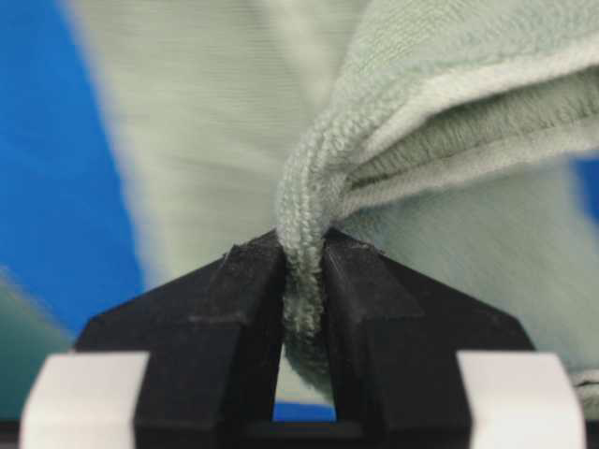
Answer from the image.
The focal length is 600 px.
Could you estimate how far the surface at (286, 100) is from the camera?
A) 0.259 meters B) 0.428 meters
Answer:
A
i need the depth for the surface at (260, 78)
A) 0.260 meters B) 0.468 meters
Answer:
A
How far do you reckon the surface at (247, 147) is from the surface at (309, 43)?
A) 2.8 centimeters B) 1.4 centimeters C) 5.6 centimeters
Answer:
C
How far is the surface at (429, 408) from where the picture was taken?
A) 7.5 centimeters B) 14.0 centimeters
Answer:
A
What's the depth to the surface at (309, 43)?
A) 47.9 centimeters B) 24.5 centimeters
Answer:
B
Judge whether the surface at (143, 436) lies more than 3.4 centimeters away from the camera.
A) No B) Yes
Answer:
B
